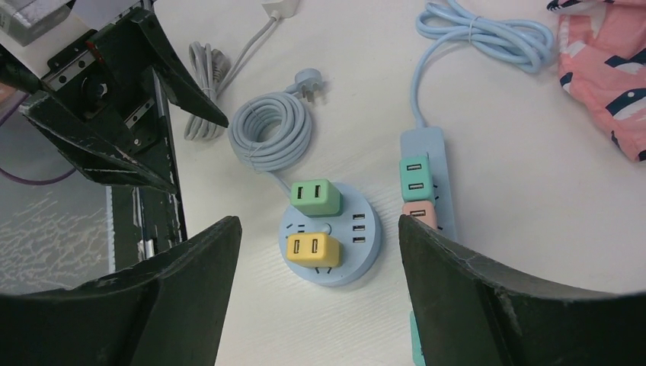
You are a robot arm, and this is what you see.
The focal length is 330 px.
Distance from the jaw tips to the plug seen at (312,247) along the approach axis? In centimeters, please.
6.0 cm
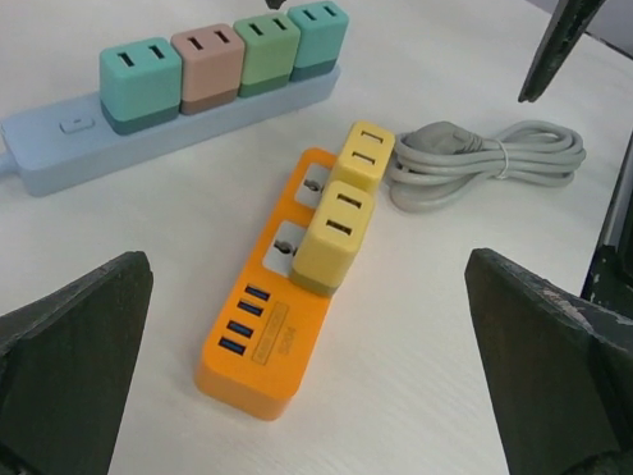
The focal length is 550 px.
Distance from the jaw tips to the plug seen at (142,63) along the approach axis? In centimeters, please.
16.3 cm
